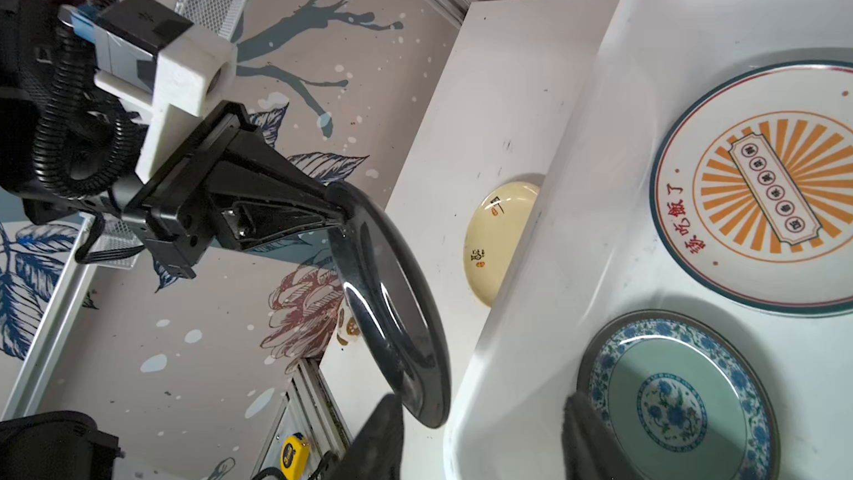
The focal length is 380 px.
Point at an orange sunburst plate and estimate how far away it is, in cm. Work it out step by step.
Pixel: (805, 187)
Edges: (803, 314), (816, 64)
Apparent size = sqrt((816 - 803)^2 + (314 - 64)^2) = 250 px
True size ≈ 17.4 cm
Distance = focal length * true size / apparent size = 380 * 17.4 / 250 = 26.4 cm
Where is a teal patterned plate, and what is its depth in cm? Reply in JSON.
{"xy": [677, 406], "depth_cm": 30.9}
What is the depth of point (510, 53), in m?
0.580
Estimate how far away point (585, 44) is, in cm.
48.4
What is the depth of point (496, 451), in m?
0.294
